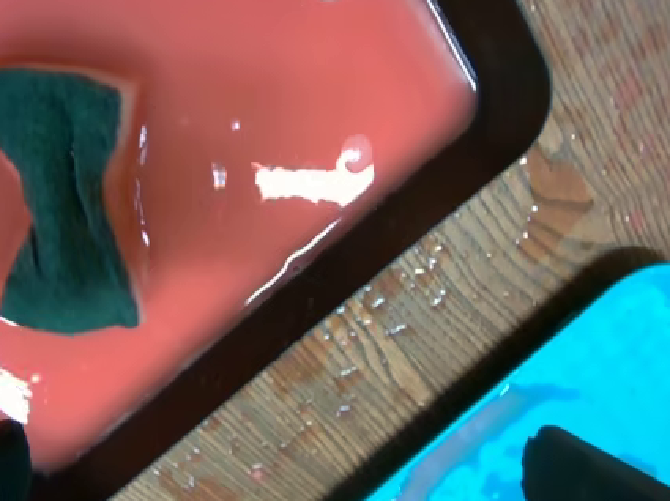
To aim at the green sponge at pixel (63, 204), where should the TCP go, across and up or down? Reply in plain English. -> The horizontal and vertical correction to target the green sponge at pixel (63, 204) is 6.9 cm left and 1.7 cm up.
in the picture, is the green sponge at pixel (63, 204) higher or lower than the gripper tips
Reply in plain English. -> In the picture, the green sponge at pixel (63, 204) appears higher than the gripper tips.
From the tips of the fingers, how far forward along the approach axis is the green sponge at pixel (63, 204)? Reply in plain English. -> Projected onto the approach axis, the distance from the fingertips to the green sponge at pixel (63, 204) comes to 8.9 cm.
